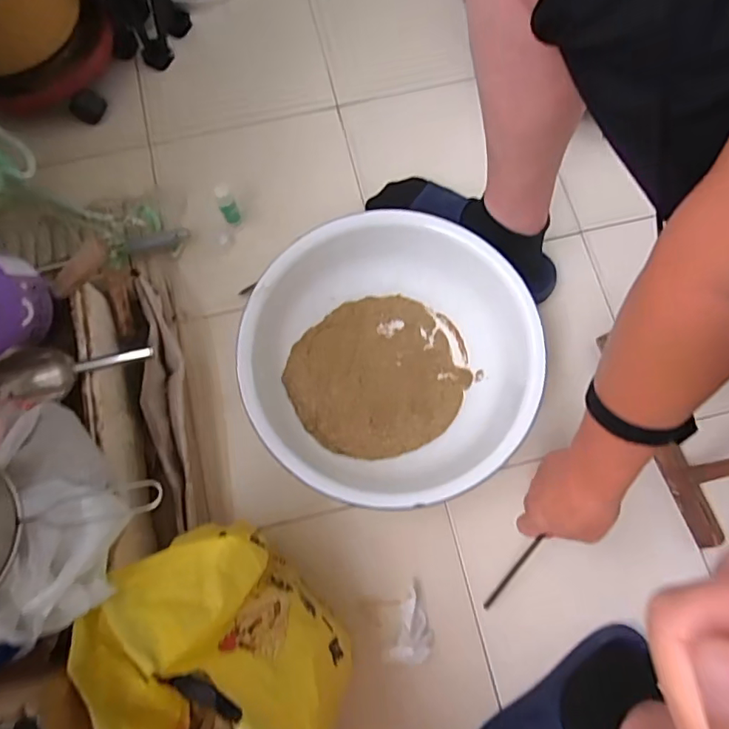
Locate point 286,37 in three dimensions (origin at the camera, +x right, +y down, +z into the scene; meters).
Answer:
(-0.138, -0.579, 0.931)

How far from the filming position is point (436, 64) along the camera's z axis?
0.858 metres

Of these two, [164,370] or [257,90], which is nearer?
[164,370]

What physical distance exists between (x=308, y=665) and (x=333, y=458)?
9.89 inches

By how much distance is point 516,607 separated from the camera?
0.642m

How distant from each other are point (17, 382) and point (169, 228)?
0.302m

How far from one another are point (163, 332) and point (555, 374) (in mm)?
519

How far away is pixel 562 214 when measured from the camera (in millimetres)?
767

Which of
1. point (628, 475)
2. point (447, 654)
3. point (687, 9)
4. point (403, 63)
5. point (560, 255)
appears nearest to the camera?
point (687, 9)

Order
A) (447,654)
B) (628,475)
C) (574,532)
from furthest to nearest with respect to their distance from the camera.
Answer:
(447,654) > (574,532) > (628,475)

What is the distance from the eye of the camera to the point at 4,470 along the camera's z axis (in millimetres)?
482

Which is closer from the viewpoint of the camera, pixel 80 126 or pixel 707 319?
pixel 707 319

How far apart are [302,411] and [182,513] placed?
0.186 m

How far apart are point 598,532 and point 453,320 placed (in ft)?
1.074

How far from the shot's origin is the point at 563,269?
759 mm

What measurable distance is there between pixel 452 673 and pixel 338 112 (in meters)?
0.829

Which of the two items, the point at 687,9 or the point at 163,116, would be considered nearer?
the point at 687,9

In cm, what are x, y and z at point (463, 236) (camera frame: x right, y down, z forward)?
(12.4, -15.9, 65.4)

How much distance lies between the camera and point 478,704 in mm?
639

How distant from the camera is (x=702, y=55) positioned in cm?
32.8

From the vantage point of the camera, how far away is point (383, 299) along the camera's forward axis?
0.744 metres

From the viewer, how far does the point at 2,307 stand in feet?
1.689

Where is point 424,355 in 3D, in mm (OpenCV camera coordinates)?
(82, -12, 721)
